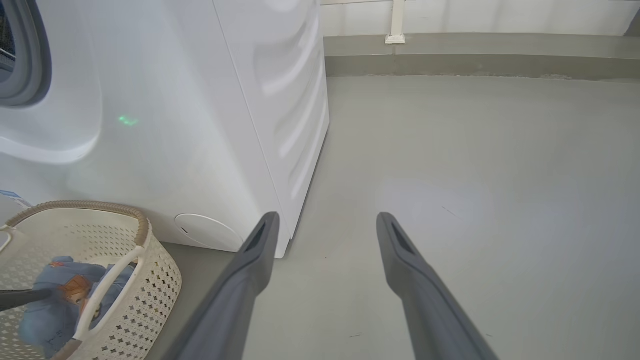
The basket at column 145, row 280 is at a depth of 0.31 meters.
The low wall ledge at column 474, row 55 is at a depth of 0.78 meters.
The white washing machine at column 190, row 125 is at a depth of 0.22 meters.
